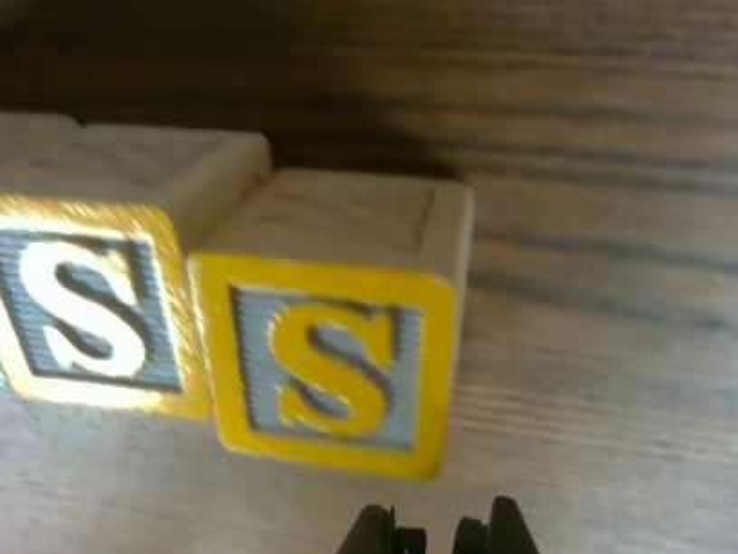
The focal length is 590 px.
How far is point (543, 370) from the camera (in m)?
0.10
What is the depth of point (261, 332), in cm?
6.9
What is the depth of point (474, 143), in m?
0.08
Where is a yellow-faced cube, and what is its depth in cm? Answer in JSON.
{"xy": [330, 267], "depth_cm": 6.3}
